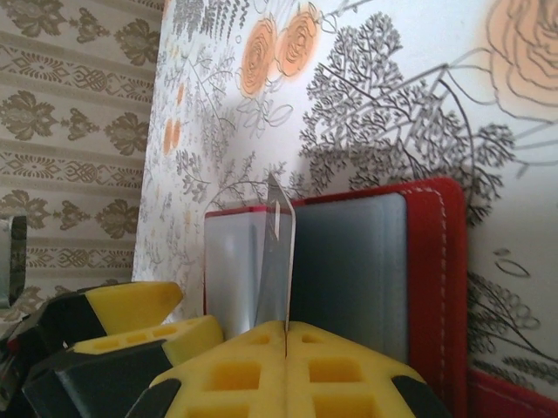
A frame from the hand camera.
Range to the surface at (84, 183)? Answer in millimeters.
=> Somewhere near 529 mm.
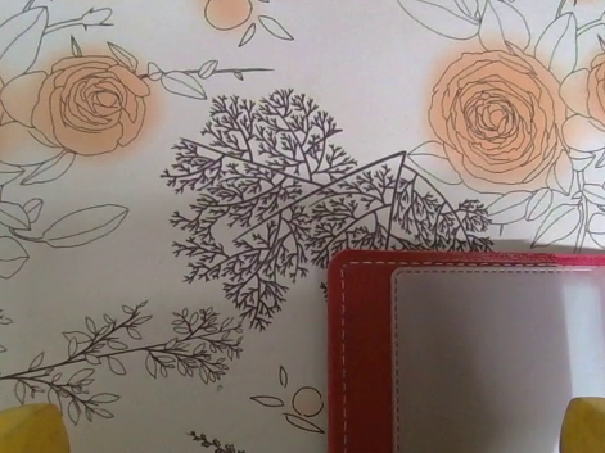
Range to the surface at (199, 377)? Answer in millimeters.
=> Somewhere near 117 mm.
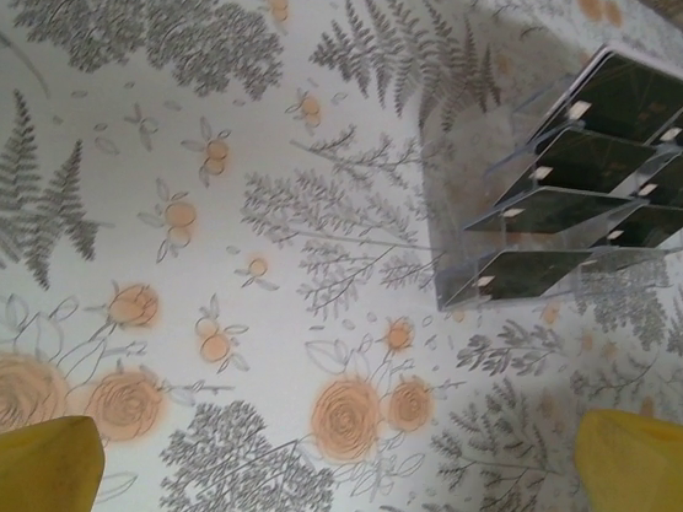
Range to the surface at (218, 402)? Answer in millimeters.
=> Somewhere near 208 mm.
